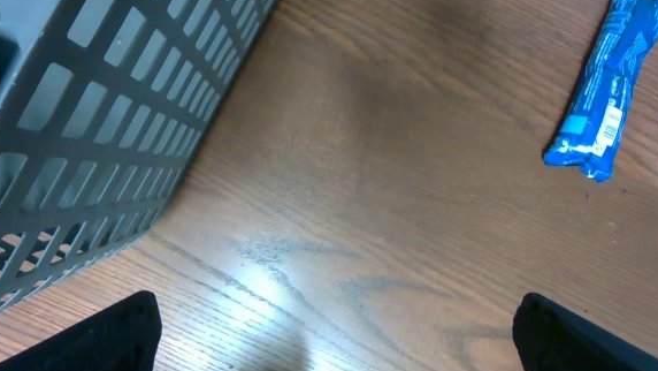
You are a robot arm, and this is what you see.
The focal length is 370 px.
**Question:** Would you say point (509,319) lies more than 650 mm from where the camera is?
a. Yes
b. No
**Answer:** b

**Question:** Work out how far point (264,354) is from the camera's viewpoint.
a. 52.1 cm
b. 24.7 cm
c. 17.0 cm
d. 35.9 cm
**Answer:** d

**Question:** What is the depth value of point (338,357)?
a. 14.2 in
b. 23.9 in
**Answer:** a

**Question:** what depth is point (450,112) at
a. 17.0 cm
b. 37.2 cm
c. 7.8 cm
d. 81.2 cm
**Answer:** b

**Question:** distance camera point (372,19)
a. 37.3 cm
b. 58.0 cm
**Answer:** a

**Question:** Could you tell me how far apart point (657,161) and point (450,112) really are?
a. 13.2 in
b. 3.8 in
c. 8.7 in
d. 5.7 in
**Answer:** c

